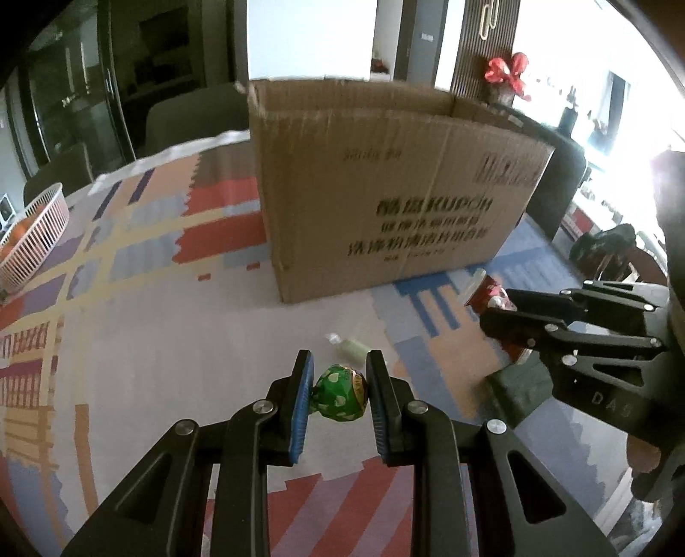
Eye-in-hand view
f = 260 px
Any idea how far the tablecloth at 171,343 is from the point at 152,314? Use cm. 4.3 cm.
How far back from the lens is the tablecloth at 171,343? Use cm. 18.6 cm.
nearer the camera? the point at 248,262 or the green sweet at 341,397 The green sweet at 341,397.
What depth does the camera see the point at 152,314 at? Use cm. 20.0 cm.
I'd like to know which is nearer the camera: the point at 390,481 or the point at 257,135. The point at 257,135.
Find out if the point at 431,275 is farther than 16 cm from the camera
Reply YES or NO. YES.
